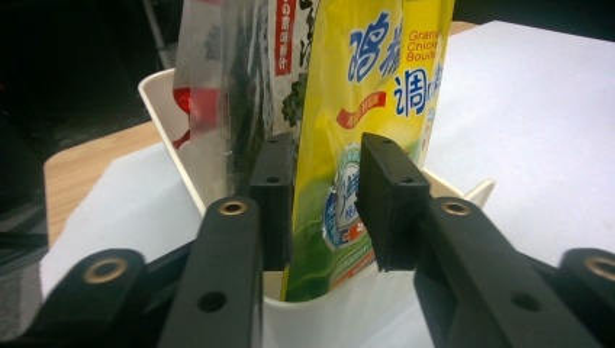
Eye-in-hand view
Comparing how far the yellow pouch seen at x=360, y=128 and the spot at pixel x=517, y=155 are from the camera, the farther is the spot at pixel x=517, y=155.
The distance from the camera to the spot at pixel x=41, y=100 exceeds that to the spot at pixel x=273, y=115 by 136.3 centimetres.
Measured from the camera, the spot at pixel x=163, y=28 is 152.9 centimetres away.
